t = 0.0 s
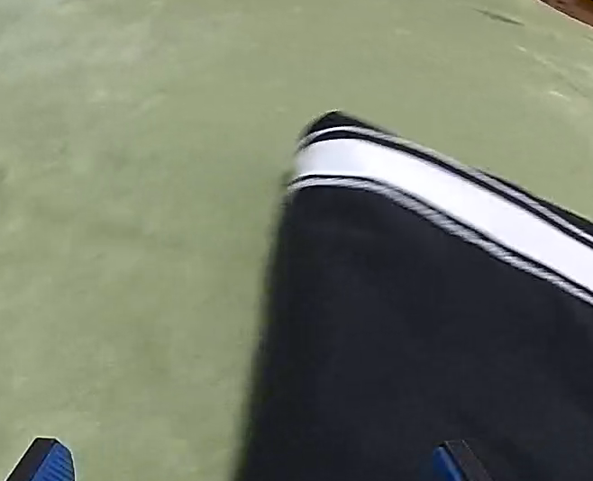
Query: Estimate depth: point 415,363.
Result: approx. 20.7 cm
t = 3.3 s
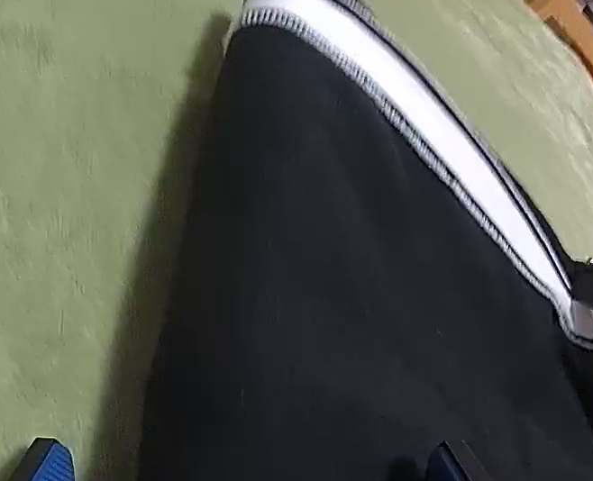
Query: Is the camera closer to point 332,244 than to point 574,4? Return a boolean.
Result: true
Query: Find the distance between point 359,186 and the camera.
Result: approx. 18.2 cm
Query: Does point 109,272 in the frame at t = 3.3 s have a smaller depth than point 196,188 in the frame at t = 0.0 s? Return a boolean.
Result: true
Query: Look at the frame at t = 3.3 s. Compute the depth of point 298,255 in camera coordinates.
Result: approx. 15.1 cm
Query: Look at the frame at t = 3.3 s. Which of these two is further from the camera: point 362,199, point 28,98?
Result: point 362,199
